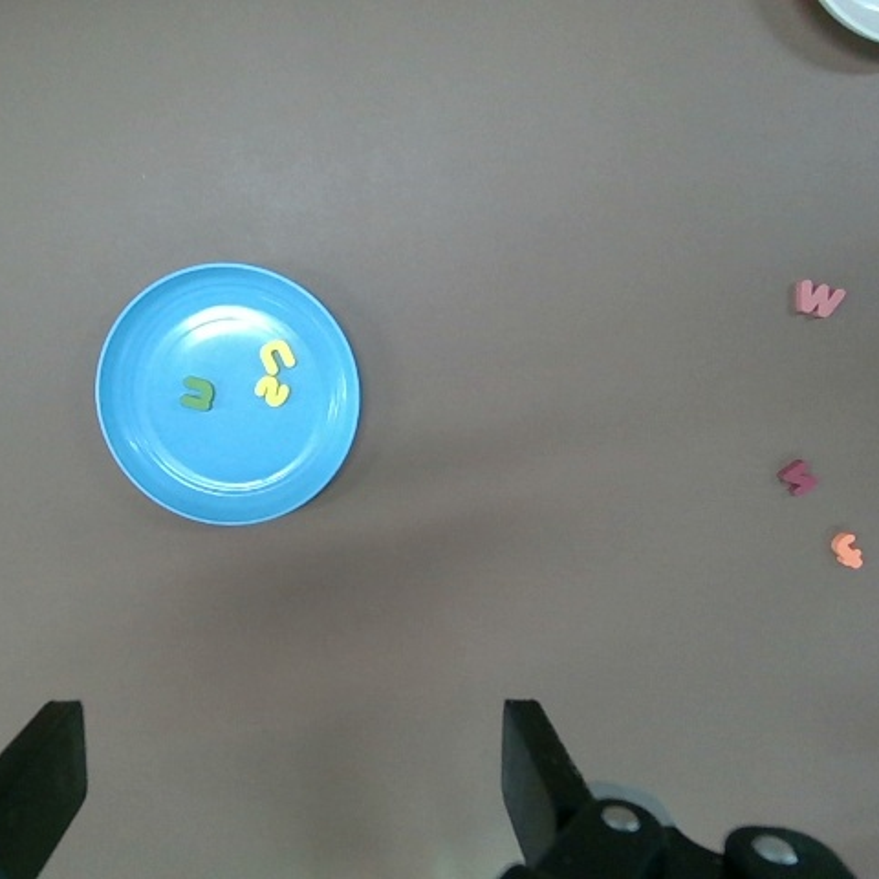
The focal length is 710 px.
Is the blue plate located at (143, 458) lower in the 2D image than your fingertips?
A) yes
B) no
B) no
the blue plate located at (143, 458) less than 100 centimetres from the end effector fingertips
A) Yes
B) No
A) Yes
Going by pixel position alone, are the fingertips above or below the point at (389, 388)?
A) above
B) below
B) below
